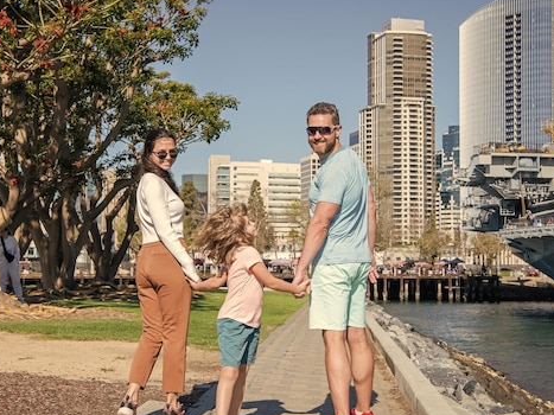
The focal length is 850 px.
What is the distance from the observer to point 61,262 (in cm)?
3042

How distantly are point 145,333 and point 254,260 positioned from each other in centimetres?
107

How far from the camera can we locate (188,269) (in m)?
6.23

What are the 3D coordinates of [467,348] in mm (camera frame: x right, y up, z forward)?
(6971, -5139, 31142)

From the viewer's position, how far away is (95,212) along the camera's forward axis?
31232 mm

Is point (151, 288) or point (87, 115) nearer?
point (151, 288)

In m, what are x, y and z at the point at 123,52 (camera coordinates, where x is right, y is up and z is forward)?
(-4.41, 4.47, 24.27)

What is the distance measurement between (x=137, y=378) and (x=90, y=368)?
395cm

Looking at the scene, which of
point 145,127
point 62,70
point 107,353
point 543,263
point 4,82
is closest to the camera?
point 107,353

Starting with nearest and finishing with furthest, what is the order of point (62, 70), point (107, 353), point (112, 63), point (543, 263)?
point (107, 353)
point (62, 70)
point (112, 63)
point (543, 263)

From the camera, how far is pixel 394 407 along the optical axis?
796 cm

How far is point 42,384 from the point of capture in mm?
8278

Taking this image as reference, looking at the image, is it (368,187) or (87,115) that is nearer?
(368,187)

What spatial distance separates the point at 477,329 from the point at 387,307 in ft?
64.8

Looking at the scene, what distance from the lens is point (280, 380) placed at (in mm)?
9788

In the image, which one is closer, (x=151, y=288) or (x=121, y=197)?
(x=151, y=288)

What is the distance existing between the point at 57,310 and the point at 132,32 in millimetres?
9318

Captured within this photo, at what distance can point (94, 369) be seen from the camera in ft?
32.6

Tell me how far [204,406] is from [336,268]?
6.91ft

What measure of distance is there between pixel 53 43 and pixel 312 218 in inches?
522

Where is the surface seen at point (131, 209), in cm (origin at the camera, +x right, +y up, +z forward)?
(-669, -8, 3853)

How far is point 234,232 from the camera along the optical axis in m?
6.22

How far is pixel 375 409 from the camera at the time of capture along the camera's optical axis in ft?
25.5
